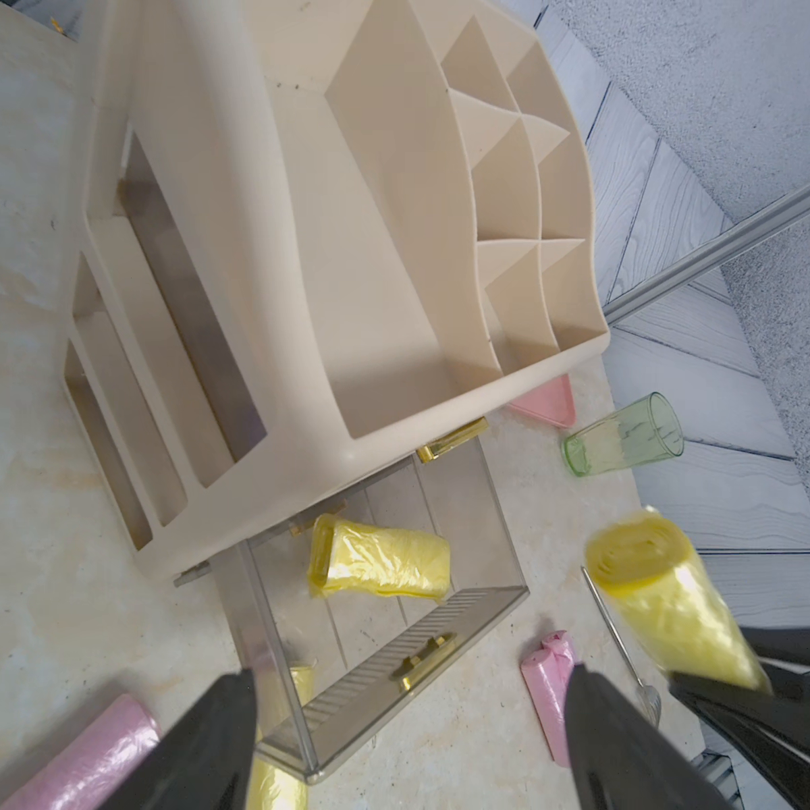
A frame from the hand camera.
If this photo were printed as a transparency, would the purple roll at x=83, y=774 appear on the left or right when viewed face-down?

Right

For the longest reach from an image edge to the purple roll, should the arm enter from the right or left edge?

Right

